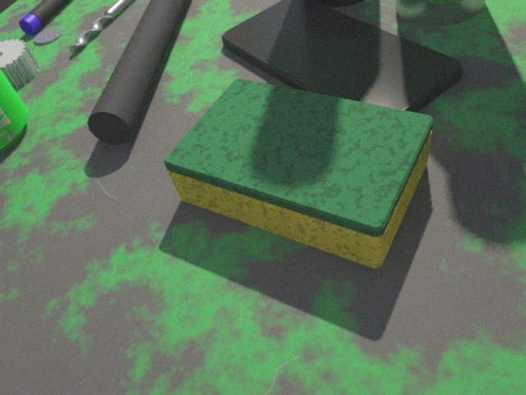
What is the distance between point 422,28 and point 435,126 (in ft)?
0.314

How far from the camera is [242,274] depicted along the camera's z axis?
0.197 metres

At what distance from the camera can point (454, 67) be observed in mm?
252

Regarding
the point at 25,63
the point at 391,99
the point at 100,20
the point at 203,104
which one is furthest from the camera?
the point at 100,20

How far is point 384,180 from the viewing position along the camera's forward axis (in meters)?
0.181

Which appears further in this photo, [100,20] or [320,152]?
[100,20]

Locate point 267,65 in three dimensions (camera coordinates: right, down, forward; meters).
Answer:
(0.003, -0.082, 0.286)

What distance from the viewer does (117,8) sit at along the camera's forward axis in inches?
14.95

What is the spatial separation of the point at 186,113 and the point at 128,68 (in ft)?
0.145

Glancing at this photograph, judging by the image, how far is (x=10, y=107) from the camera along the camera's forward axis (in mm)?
277

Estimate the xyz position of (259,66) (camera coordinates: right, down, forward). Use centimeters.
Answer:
(-0.2, -8.4, 29.3)

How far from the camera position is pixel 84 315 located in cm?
19.7

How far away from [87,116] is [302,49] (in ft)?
0.472

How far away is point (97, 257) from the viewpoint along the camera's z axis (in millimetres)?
217

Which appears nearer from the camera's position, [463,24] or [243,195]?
[243,195]

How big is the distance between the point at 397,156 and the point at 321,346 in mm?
81

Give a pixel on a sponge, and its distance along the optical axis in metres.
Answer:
(305, 166), 0.193 metres

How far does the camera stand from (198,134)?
219mm
